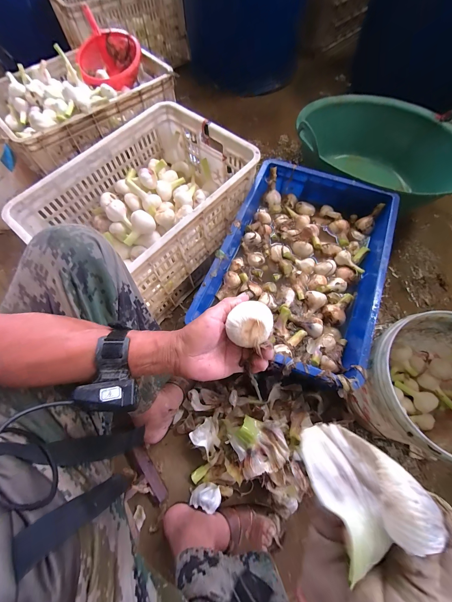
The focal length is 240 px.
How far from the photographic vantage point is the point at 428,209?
2.854 feet

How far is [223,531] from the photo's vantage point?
445 mm

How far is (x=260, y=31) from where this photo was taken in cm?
117.2

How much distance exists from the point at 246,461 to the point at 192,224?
512mm

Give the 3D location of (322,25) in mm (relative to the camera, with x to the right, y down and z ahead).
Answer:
(467, -1321, 1208)

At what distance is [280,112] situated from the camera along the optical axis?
3.832ft

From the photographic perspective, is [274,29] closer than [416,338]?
No

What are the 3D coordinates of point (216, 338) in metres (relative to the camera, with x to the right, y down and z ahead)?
(-0.012, 0.049, 0.305)

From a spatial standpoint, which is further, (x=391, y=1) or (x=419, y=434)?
(x=391, y=1)

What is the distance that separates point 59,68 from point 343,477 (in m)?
1.34

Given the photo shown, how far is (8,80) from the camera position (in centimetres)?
77.8

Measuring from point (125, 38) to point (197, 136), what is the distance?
54.0 cm

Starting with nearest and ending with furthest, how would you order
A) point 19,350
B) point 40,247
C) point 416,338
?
point 19,350, point 40,247, point 416,338

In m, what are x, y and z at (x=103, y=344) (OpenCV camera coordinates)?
(-0.147, 0.053, 0.288)

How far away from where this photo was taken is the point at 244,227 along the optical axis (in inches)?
25.81

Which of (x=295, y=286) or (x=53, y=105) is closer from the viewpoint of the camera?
(x=295, y=286)

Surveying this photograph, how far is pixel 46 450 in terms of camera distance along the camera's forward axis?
310mm

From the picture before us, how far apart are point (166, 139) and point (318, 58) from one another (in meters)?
1.16

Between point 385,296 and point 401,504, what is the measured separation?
2.345ft

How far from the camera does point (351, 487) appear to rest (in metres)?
0.16

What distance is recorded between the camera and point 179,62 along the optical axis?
1343 millimetres

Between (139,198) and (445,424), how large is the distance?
936mm

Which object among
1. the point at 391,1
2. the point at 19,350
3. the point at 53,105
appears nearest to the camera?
the point at 19,350
